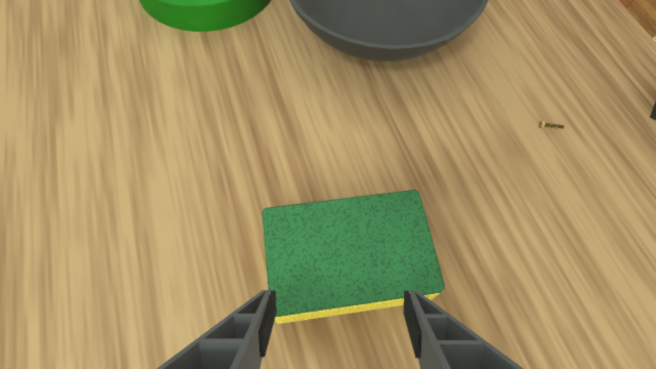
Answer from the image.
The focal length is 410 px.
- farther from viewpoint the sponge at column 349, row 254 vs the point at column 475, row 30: The point at column 475, row 30
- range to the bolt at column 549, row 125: 0.28 m
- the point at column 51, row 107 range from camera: 0.28 m
